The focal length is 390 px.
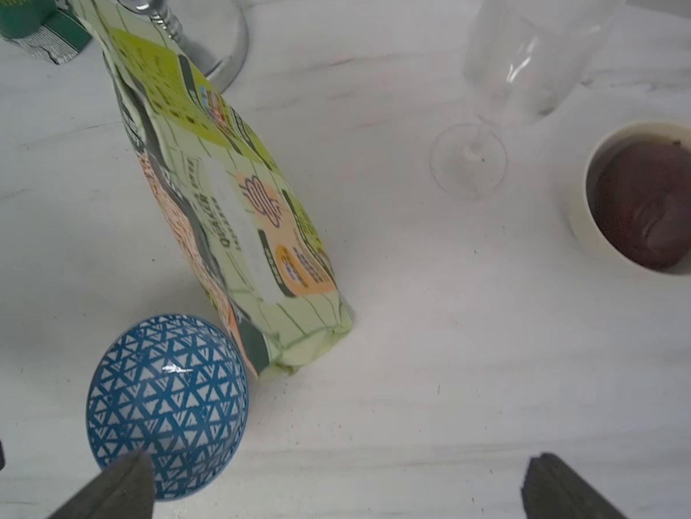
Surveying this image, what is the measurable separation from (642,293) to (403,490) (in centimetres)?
24.4

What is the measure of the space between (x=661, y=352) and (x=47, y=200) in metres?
0.561

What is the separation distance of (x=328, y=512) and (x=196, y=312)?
18.7 centimetres

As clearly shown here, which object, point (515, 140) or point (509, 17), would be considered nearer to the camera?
point (509, 17)

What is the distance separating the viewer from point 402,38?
391 millimetres

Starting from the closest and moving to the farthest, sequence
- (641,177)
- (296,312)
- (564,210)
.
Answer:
(296,312) → (641,177) → (564,210)

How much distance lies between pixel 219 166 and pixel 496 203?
0.248 metres

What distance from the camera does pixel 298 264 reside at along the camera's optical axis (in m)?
0.222

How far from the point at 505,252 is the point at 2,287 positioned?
1.515 feet

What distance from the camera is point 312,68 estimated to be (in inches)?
15.35

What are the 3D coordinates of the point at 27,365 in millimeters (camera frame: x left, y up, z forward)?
(283, -88, 342)

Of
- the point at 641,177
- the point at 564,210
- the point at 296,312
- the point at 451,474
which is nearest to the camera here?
the point at 296,312

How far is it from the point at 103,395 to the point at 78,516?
0.261 m

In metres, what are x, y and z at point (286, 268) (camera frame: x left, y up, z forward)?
(0.031, -0.004, 0.202)

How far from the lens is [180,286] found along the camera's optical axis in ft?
1.146

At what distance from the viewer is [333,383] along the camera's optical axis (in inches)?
12.70

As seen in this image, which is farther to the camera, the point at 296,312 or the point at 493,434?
the point at 493,434

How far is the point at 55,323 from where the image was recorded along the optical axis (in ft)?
1.144

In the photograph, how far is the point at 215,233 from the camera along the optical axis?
6.45 inches

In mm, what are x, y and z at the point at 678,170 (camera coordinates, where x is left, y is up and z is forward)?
(-224, 56, 263)

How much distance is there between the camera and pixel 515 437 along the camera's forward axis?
0.305 metres

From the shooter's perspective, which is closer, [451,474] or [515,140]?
[451,474]

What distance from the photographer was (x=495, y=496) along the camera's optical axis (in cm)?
29.8
